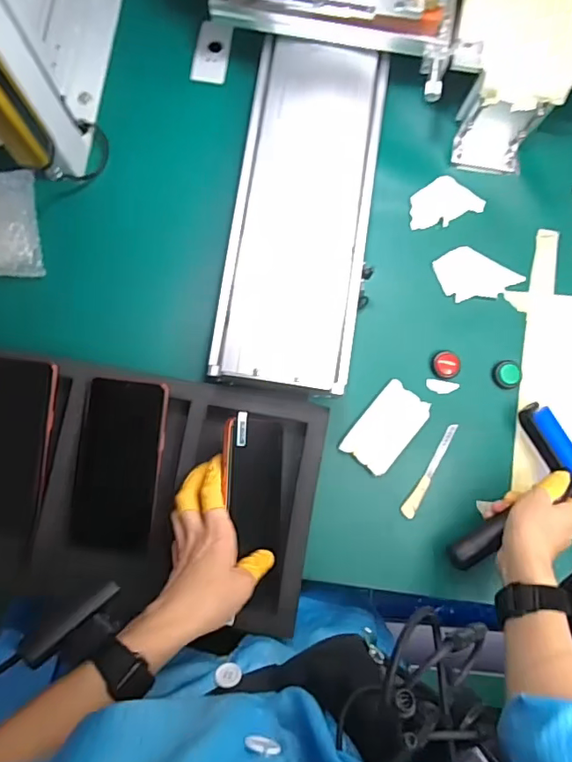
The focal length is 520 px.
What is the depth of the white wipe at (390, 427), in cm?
56.4
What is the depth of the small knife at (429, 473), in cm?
56.6
